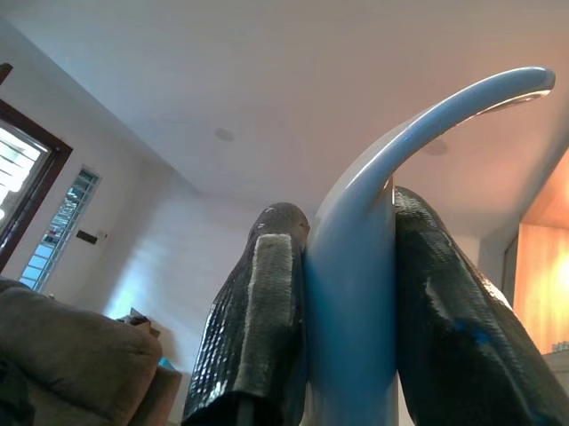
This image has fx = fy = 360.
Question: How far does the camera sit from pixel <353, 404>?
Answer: 0.070 m

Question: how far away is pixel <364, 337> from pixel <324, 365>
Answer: 0.010 m

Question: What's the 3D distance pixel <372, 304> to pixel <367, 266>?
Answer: 0.007 m

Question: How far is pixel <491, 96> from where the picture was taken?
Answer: 0.065 m

